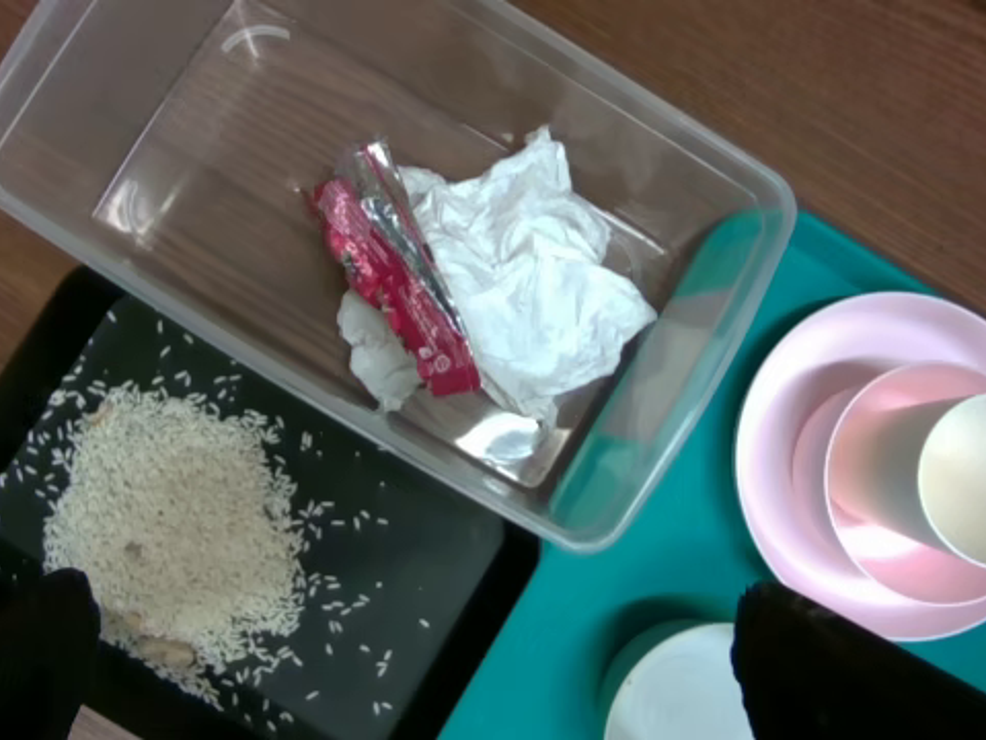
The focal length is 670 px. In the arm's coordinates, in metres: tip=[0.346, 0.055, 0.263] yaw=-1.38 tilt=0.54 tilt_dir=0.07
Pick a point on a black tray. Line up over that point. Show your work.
Black tray: pixel (450, 562)
Spot straight below the gripper: (379, 472)
Gap right in the picture ≈ 0.040 m
Gap up in the picture ≈ -0.048 m
Picture right, in the arm's axes = (cos(yaw), sin(yaw)) = (cos(-1.38), sin(-1.38)) = (0.190, -0.982)
Picture up, in the arm's axes = (-sin(yaw), cos(yaw)) = (0.982, 0.190)
Move = gap right × picture right + gap up × picture up = 0.040 × (0.190, -0.982) + (-0.048) × (0.982, 0.190) = (-0.040, -0.048) m
Target = tip + move = (0.346, 0.055) + (-0.040, -0.048) = (0.306, 0.007) m
Distance to move = √((-0.040)² + (-0.048)²) = 0.062 m
Already lined up (within 0.02 m)? 0.062 ≥ 0.02, so no
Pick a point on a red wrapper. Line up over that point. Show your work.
Red wrapper: pixel (372, 237)
Spot straight below the gripper: (379, 472)
Gap right in the picture ≈ -0.006 m
Gap up in the picture ≈ 0.116 m
Picture right, in the arm's axes = (cos(yaw), sin(yaw)) = (cos(-1.38), sin(-1.38)) = (0.190, -0.982)
Picture up, in the arm's axes = (-sin(yaw), cos(yaw)) = (0.982, 0.190)
Move = gap right × picture right + gap up × picture up = -0.006 × (0.190, -0.982) + 0.116 × (0.982, 0.190) = (0.113, 0.028) m
Target = tip + move = (0.346, 0.055) + (0.113, 0.028) = (0.459, 0.083) m
Distance to move = √(0.113² + 0.028²) = 0.116 m
Already lined up (within 0.02 m)? 0.116 ≥ 0.02, so no
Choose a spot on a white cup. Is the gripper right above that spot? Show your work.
White cup: pixel (958, 471)
Spot straight below the gripper: (379, 472)
Gap right in the picture ≈ 0.247 m
Gap up in the picture ≈ 0.008 m
Picture right, in the arm's axes = (cos(yaw), sin(yaw)) = (cos(-1.38), sin(-1.38)) = (0.190, -0.982)
Picture up, in the arm's axes = (-sin(yaw), cos(yaw)) = (0.982, 0.190)
Move = gap right × picture right + gap up × picture up = 0.247 × (0.190, -0.982) + 0.008 × (0.982, 0.190) = (0.055, -0.241) m
Target = tip + move = (0.346, 0.055) + (0.055, -0.241) = (0.401, -0.186) m
Distance to move = √(0.055² + (-0.241)²) = 0.247 m
Lined up (within 0.02 m)? 0.247 ≥ 0.02, so no
